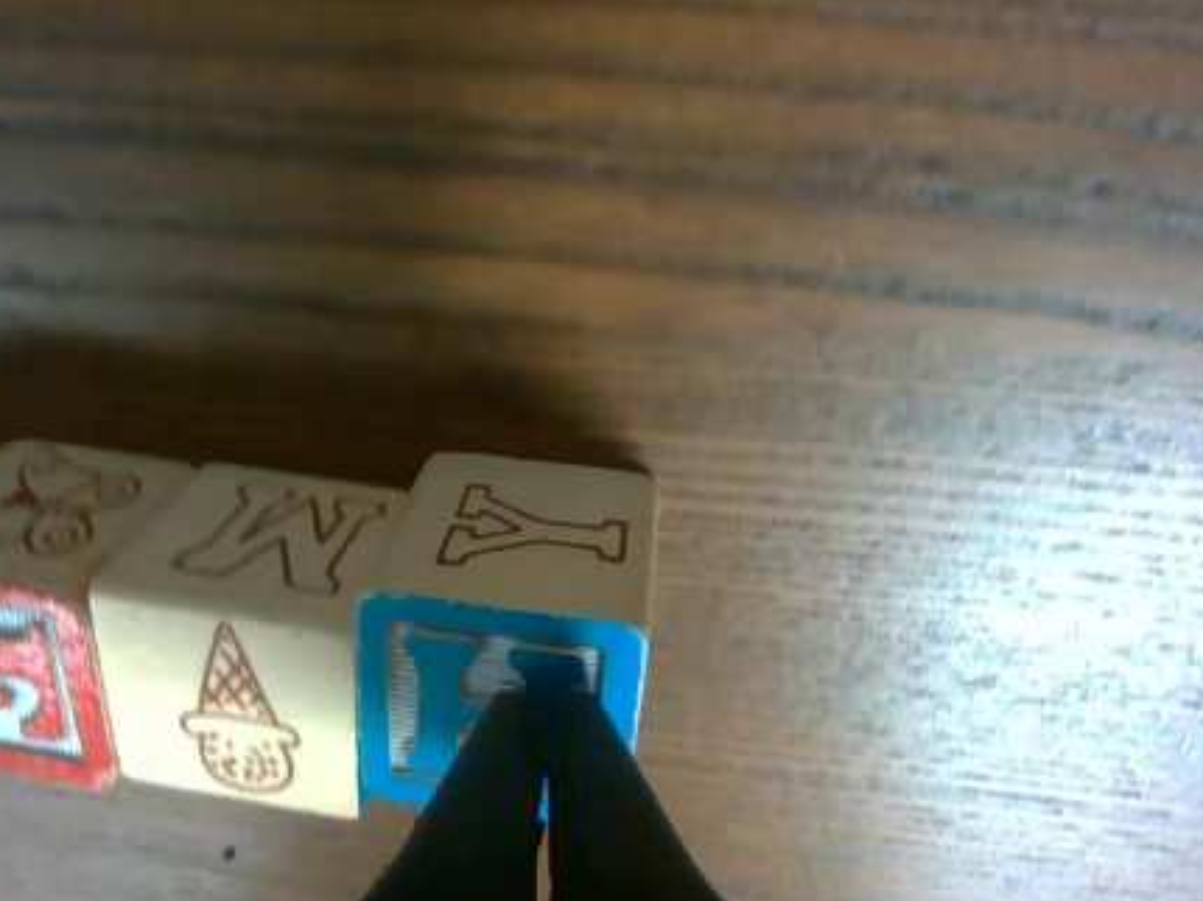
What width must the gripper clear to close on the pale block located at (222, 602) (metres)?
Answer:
0.028
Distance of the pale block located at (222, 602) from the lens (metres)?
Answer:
0.094
